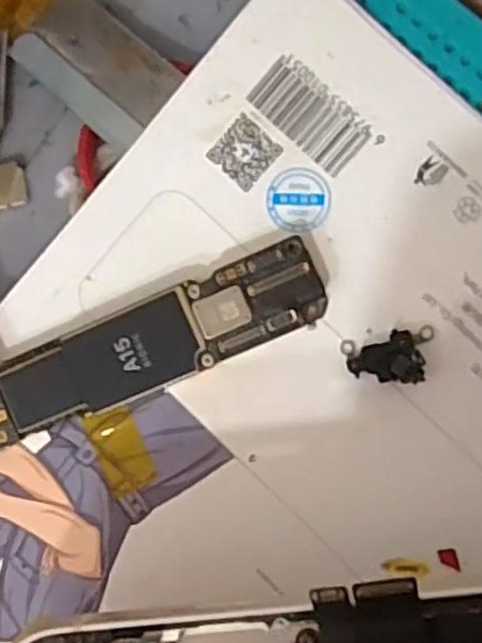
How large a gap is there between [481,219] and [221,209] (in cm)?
4.6

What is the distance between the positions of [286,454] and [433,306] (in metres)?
0.038

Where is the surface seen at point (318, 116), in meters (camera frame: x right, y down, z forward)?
(0.014, -0.037, 0.123)

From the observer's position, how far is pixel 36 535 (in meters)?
0.137

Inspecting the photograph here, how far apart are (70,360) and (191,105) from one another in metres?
0.052

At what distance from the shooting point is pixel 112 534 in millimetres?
135

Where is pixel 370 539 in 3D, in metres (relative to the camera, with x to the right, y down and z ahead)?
(0.024, 0.040, 0.127)

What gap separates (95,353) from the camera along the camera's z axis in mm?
127

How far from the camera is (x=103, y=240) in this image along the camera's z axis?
13.1 cm

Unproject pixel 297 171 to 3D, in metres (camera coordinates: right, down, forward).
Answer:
(0.010, -0.027, 0.125)

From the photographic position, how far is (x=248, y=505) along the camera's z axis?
131mm

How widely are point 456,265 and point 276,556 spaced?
2.47 inches

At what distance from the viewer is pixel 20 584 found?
0.138 metres

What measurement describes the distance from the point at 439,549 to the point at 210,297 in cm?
6.1

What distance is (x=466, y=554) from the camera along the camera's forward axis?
0.408 feet

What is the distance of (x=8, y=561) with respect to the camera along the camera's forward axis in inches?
5.42

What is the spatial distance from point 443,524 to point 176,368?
5.6 centimetres

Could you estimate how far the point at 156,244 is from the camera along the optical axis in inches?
5.11
